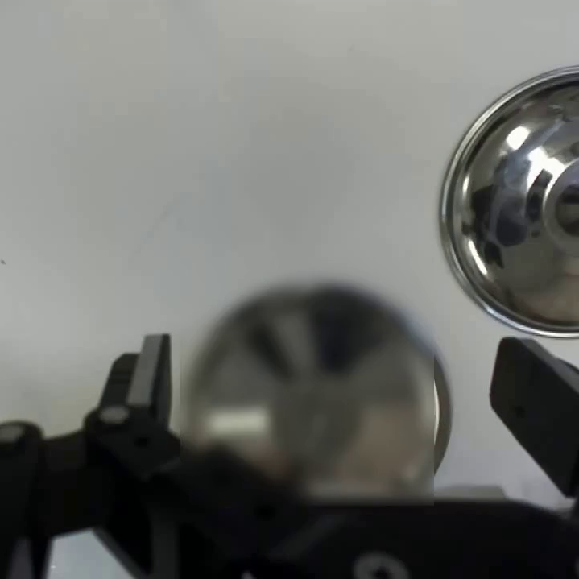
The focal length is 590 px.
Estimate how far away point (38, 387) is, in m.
0.232
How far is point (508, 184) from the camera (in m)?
0.208
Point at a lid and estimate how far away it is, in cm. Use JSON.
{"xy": [312, 396], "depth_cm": 22.6}
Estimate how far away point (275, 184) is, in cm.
21.5
